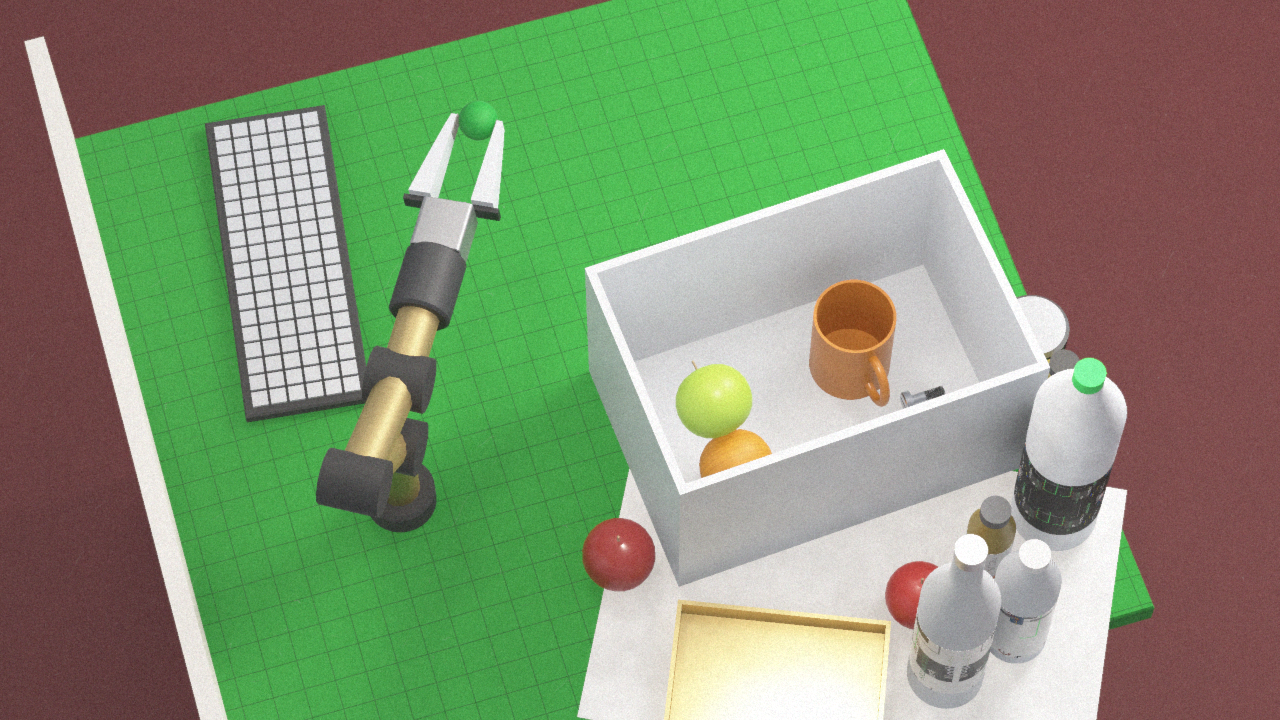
Estimate the distance between the camera and the mug at 853,341.
3.41 metres.
Distance of the bottle at 954,628 relative to the mug at 853,341?
0.45 metres.
Is the camera closer to pixel 1170,641 than to the bottle at 954,628?
No.
How far does the camera sit from the bolt at 920,396?
3.36 metres.
How far from the camera would you say pixel 769,714 is?
3.23 metres.
